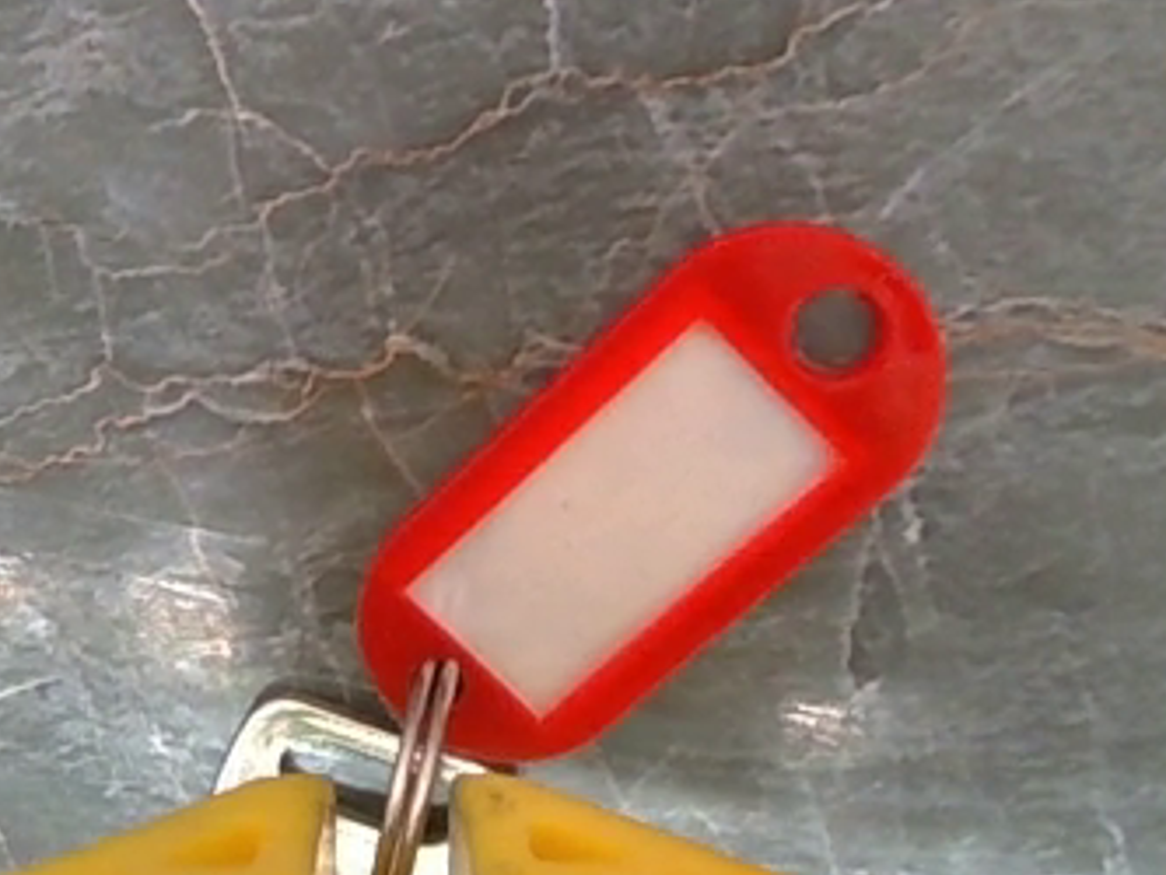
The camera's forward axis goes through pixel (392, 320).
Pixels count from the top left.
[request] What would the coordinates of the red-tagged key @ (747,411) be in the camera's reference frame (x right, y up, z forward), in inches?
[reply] (1.0, -0.2, 3.7)
